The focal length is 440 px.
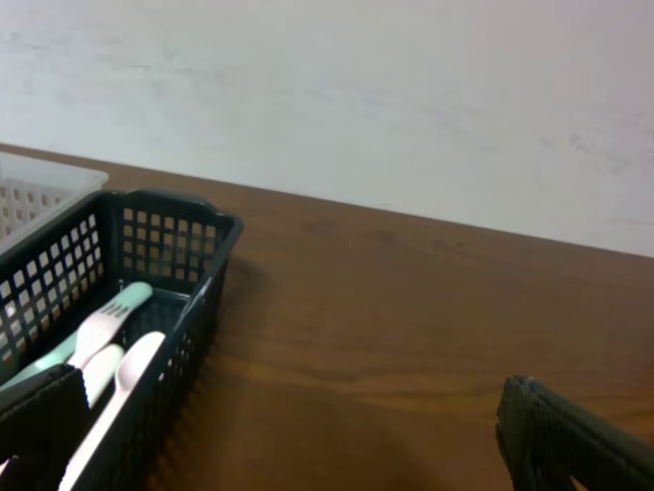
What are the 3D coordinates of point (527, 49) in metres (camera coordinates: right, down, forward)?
(0.228, -0.223, 0.521)

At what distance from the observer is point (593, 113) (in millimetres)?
553

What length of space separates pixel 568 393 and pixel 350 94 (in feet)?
1.284

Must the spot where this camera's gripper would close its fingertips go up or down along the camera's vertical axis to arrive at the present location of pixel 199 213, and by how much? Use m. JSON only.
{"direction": "up", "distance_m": 0.060}

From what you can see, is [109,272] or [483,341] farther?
[483,341]

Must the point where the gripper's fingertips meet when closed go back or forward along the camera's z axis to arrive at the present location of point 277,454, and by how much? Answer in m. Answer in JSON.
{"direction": "forward", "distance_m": 0.177}

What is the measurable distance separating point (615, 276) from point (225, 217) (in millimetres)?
496

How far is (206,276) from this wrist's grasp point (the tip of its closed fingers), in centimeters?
19.2

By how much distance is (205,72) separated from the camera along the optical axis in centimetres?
54.5

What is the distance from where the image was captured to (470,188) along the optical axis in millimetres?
605

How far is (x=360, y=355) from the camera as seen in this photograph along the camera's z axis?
1.195 feet

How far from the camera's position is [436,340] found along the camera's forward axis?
0.399 metres

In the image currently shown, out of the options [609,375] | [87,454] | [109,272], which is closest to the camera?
[87,454]

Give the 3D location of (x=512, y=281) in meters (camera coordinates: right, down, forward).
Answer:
(0.208, 0.041, 0.515)

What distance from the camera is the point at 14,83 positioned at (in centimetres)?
55.7

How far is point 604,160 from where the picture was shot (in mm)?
579

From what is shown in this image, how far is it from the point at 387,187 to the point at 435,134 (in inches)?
3.57

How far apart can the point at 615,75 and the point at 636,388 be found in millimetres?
350

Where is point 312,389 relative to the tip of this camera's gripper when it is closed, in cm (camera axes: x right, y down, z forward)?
(-0.2, 7.0, 22.8)

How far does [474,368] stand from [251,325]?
0.619 ft

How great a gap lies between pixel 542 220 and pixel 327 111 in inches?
12.86

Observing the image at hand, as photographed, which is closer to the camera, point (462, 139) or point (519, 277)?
point (519, 277)

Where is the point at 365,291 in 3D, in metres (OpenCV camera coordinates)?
(0.038, 0.045, 0.445)

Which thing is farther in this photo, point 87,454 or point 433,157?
point 433,157

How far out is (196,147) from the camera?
23.26 inches

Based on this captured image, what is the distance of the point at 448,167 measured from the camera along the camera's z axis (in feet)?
1.940

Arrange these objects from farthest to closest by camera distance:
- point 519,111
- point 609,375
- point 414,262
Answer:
point 519,111 > point 414,262 > point 609,375
